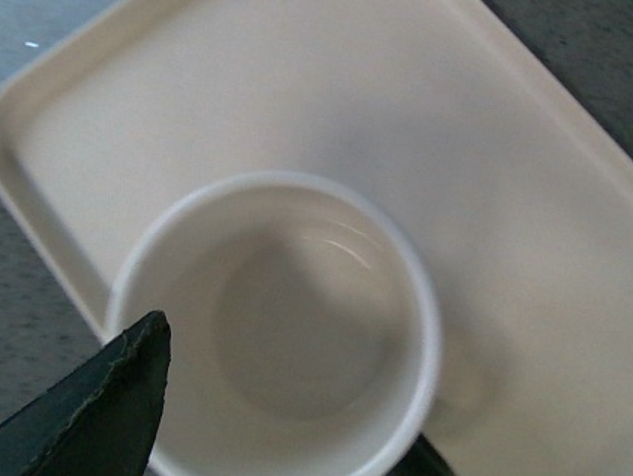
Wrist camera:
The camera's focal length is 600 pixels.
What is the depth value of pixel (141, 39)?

approx. 27.9 cm

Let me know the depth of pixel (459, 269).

approx. 25.4 cm

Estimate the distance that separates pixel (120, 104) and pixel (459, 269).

approx. 16.8 cm

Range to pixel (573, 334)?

approx. 24.7 cm

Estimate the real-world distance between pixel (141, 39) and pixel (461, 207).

approx. 16.6 cm

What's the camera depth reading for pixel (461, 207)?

approx. 25.8 cm

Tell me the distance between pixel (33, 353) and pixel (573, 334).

approx. 22.5 cm

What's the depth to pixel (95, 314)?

approx. 25.9 cm

